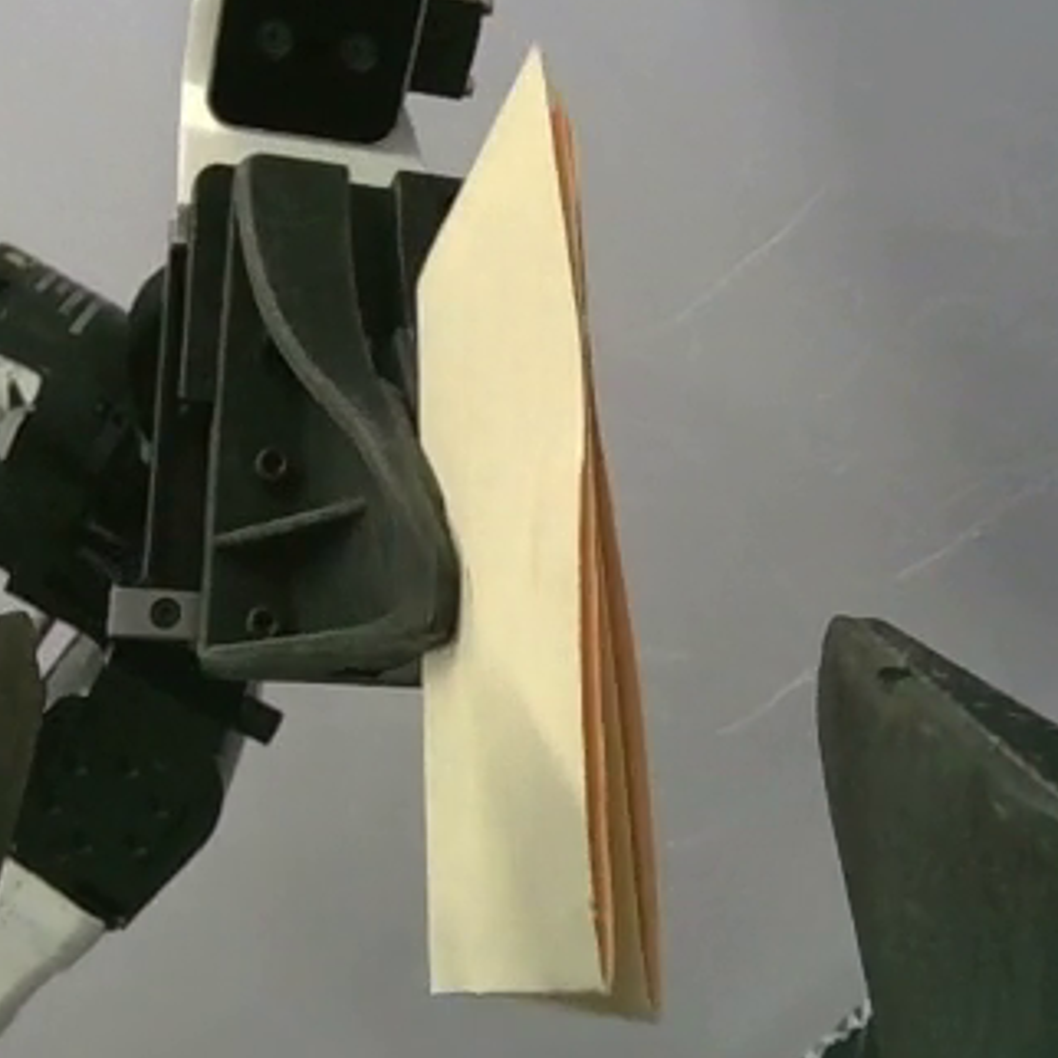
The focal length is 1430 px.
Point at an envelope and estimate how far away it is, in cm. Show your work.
Position in the image: (517, 563)
Edge pixels: (520, 71), (546, 997)
Apparent size = sqrt((546 - 520)**2 + (997 - 71)**2) = 926 px
Physical size ~ 11.5 cm
Depth = focal length * physical size / apparent size = 1430 * 11.5 / 926 = 17.8 cm
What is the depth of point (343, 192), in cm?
27.7
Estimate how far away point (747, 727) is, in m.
0.778
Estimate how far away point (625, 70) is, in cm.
68.8
